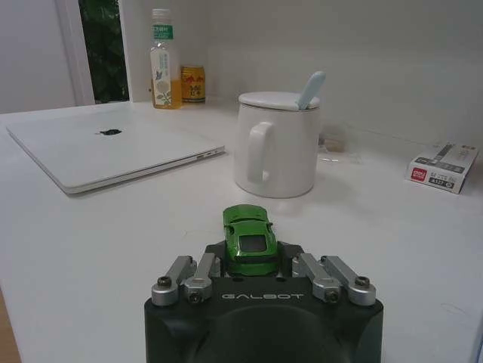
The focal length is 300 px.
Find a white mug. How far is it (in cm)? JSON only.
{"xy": [275, 144], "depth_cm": 28.0}
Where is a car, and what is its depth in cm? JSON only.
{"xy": [248, 228], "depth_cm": 21.3}
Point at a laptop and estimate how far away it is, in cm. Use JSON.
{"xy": [114, 147], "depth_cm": 39.8}
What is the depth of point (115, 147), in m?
0.397
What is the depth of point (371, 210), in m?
0.290
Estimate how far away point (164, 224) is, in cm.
25.7
